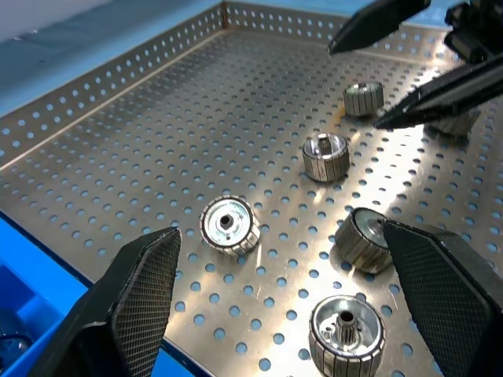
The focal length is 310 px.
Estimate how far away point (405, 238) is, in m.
0.092
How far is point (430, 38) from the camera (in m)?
0.336
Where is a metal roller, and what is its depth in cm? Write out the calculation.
Position in the image: (360, 241)
Endpoints: (357, 208), (366, 272)
Size in pixels = sqrt((366 - 357)**2 + (272 - 208)**2) = 65 px
Physical size ~ 3.9 cm
Distance = focal length * physical size / size in pixels = 310 * 3.9 / 65 = 18.6 cm
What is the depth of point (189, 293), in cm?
19.1
